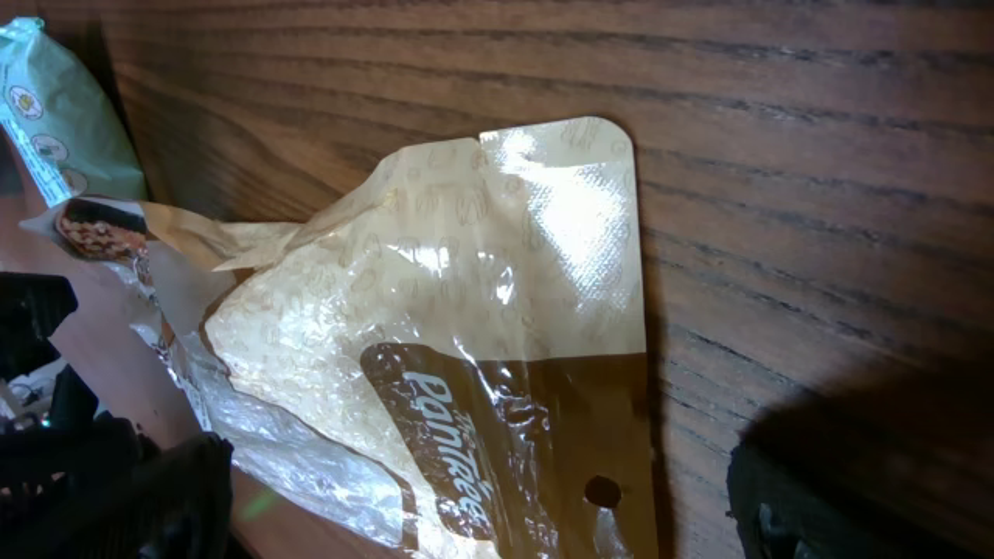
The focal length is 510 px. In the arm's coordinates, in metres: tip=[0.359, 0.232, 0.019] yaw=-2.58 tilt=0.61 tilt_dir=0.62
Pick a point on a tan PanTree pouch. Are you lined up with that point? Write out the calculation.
Tan PanTree pouch: at (429, 325)
Where the gripper would land if lowered straight down: (541, 408)
Gap right in the image: about -0.026 m
Gap up in the image: about 0.015 m
Image right, in the arm's axes = (cos(yaw), sin(yaw)) = (cos(-2.58), sin(-2.58)) = (-0.846, -0.533)
Image up, in the arm's axes = (-sin(yaw), cos(yaw)) = (0.533, -0.846)
Move = gap right * image right + gap up * image up = -0.026 * (-0.846, -0.533) + 0.015 * (0.533, -0.846) = (0.030, 0.001) m
Target = tip + move = (0.359, 0.232) + (0.030, 0.001) = (0.389, 0.233) m
Distance to move = sqrt(0.030^2 + 0.001^2) = 0.030 m
Lined up (within 0.02 m)? 0.030 >= 0.02, so no
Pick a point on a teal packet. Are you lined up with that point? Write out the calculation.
Teal packet: at (59, 121)
Where the gripper would land if lowered straight down: (541, 408)
Gap right in the image: about -0.225 m
Gap up in the image: about 0.039 m
Image right, in the arm's axes = (cos(yaw), sin(yaw)) = (cos(-2.58), sin(-2.58)) = (-0.846, -0.533)
Image up, in the arm's axes = (-sin(yaw), cos(yaw)) = (0.533, -0.846)
Move = gap right * image right + gap up * image up = -0.225 * (-0.846, -0.533) + 0.039 * (0.533, -0.846) = (0.211, 0.087) m
Target = tip + move = (0.359, 0.232) + (0.211, 0.087) = (0.570, 0.319) m
Distance to move = sqrt(0.211^2 + 0.087^2) = 0.228 m
Lined up (within 0.02 m)? 0.228 >= 0.02, so no
